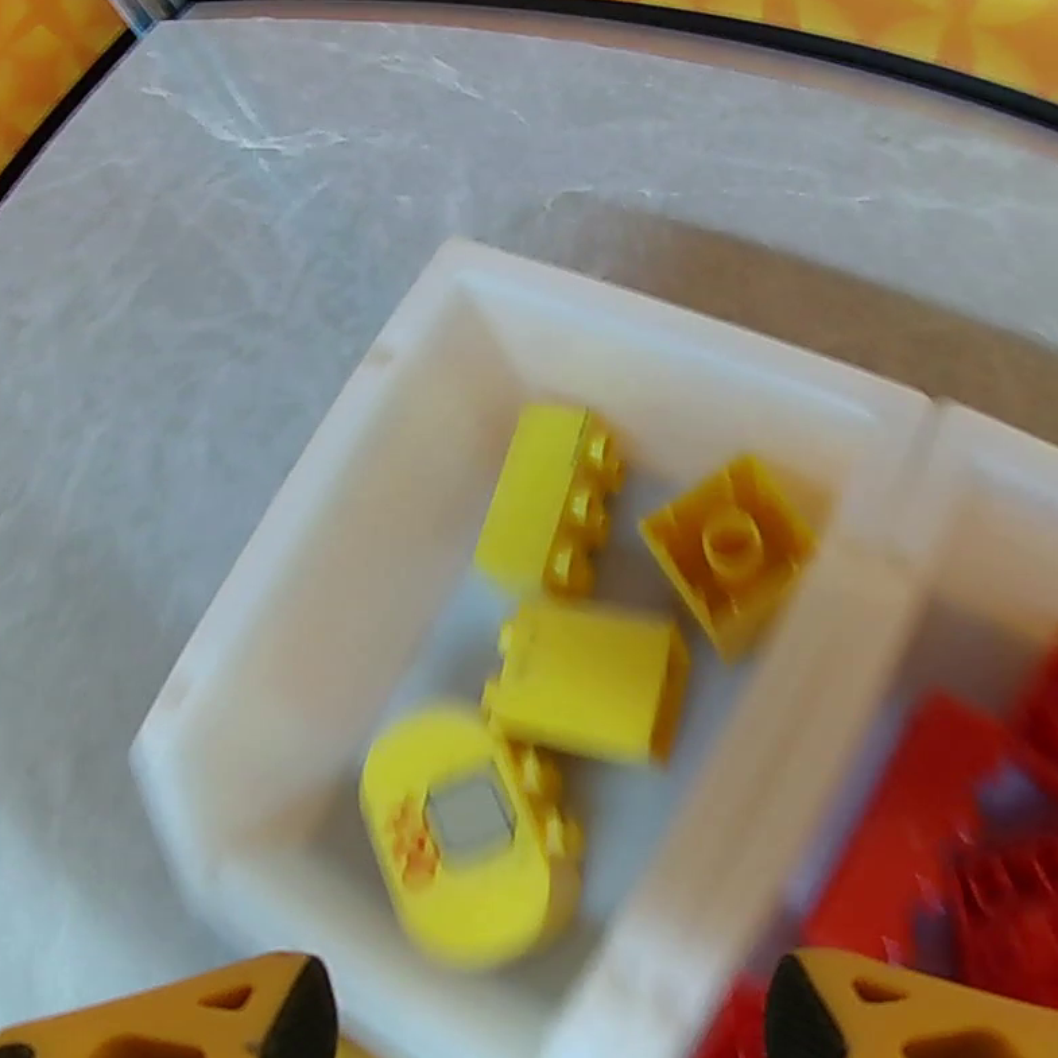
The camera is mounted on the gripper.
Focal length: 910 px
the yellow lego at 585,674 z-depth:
20.9 cm
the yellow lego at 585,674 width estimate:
4.4 cm
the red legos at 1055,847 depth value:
17.0 cm
